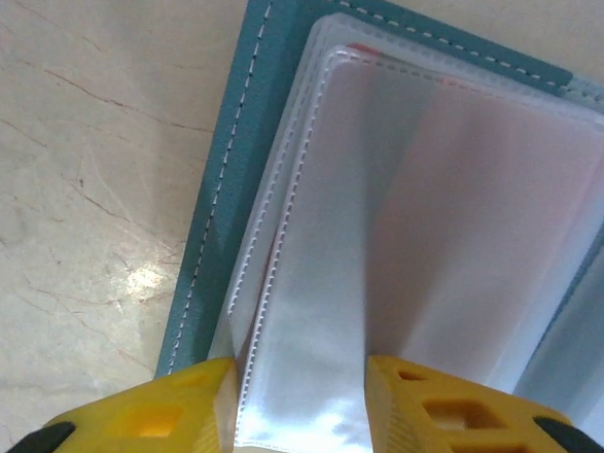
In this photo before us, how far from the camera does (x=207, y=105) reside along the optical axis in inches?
3.24

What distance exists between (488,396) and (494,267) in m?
0.024

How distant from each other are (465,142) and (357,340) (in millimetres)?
43

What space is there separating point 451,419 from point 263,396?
0.127 ft

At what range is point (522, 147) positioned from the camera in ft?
0.233

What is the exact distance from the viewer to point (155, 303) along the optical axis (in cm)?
9.7

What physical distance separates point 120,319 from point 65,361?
0.021m

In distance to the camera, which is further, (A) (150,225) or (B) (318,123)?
(A) (150,225)

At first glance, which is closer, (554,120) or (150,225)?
(554,120)

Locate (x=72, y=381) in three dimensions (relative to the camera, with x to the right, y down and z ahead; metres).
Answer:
(-0.061, 0.041, 0.105)

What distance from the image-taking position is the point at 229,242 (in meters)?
0.081

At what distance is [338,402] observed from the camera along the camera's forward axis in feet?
0.292

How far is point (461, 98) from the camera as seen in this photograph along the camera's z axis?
69 mm

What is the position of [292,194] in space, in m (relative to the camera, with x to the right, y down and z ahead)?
(-0.002, -0.006, 0.074)

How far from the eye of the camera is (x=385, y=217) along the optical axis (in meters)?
0.074

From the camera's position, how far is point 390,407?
0.070 m
